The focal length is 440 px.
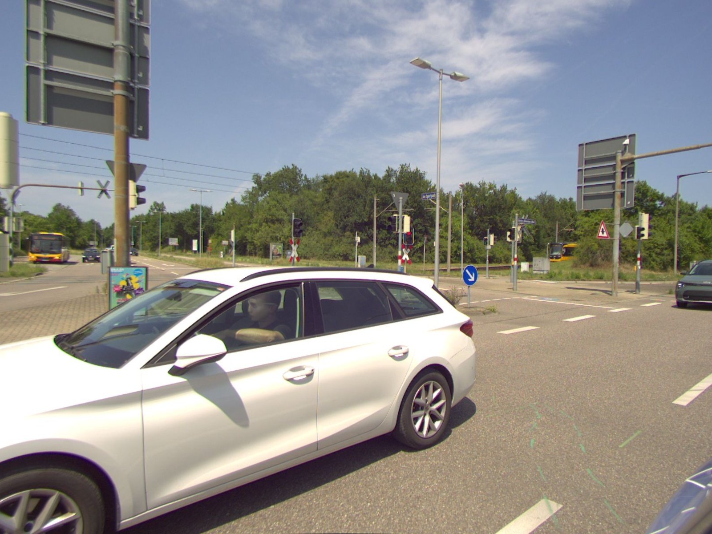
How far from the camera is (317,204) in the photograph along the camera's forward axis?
2939 inches

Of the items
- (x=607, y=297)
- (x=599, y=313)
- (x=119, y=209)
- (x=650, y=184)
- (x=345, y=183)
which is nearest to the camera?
(x=119, y=209)

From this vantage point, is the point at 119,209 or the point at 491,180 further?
the point at 491,180

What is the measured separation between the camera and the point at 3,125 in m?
5.33

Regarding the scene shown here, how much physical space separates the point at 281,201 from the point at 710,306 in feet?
216

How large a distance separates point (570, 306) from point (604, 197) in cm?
812

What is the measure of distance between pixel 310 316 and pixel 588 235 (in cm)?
5203

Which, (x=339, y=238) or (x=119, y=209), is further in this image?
(x=339, y=238)

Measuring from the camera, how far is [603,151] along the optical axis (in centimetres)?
1966

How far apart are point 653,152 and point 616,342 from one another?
13451 mm

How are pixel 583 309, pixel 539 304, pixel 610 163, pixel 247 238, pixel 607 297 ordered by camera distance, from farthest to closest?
pixel 247 238 → pixel 610 163 → pixel 607 297 → pixel 539 304 → pixel 583 309

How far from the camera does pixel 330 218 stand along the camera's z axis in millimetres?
66210

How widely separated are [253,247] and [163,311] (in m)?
73.2

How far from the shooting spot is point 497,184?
73931 millimetres

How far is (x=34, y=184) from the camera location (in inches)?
1078

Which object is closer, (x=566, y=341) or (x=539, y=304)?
(x=566, y=341)

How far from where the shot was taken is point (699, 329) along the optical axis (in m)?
9.80

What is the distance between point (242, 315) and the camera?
4.11m

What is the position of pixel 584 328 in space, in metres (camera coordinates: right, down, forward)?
(5.01, 1.30, 9.85)

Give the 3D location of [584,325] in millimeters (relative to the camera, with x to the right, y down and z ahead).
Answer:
(5250, 1291, 10327)

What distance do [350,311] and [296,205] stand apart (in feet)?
205

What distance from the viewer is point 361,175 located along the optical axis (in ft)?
206

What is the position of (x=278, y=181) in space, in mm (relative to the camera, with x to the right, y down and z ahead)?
(-13992, -14797, 79372)
